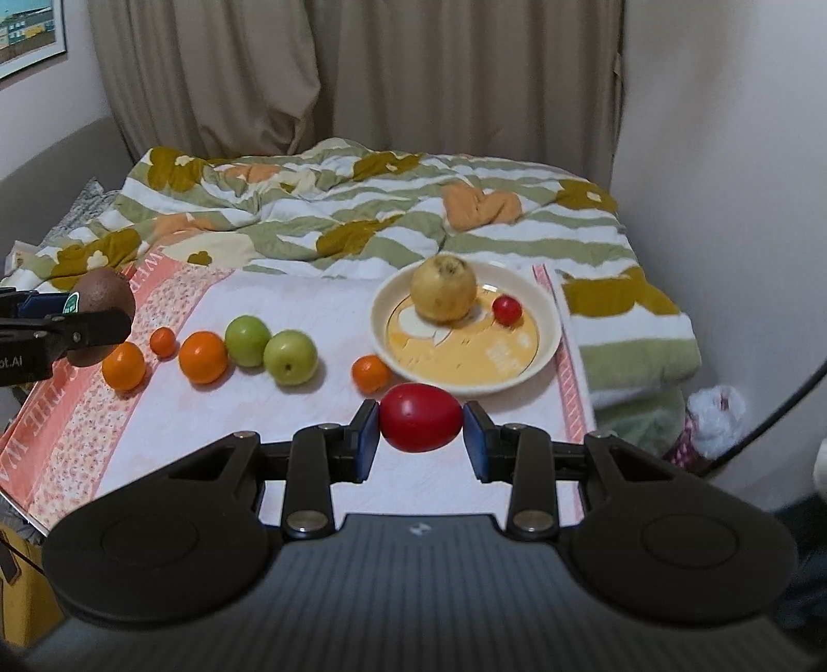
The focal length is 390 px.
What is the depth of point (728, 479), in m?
0.562
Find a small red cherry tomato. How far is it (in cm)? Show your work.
Location: (506, 309)
Edge pixels: (493, 302), (520, 320)
Size in pixels = sqrt((520 - 493)^2 + (320 - 302)^2) = 32 px
Real size ≈ 3.5 cm
Depth = focal length * real size / size in pixels = 390 * 3.5 / 32 = 42.7 cm
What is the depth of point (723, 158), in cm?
60.4
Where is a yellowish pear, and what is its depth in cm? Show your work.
Location: (444, 289)
Edge pixels: (412, 303), (476, 276)
Size in pixels = sqrt((476 - 412)^2 + (303 - 276)^2) = 69 px
Real size ≈ 7.3 cm
Depth = focal length * real size / size in pixels = 390 * 7.3 / 69 = 41.3 cm
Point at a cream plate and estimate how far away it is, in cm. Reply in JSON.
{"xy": [547, 355], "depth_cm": 34.5}
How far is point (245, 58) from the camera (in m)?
1.102
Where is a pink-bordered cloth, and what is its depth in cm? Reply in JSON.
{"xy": [258, 412], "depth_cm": 34.5}
